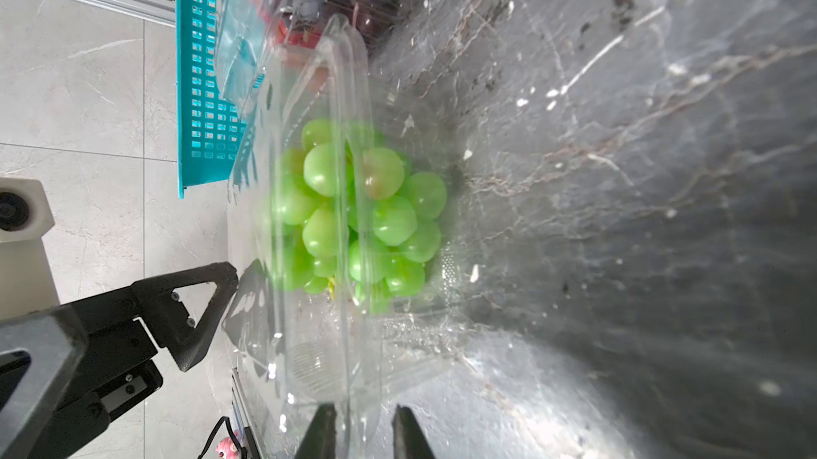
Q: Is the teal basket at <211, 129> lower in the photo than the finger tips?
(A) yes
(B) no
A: (B) no
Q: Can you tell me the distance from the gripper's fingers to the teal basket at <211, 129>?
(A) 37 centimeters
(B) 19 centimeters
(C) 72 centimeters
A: (A) 37 centimeters
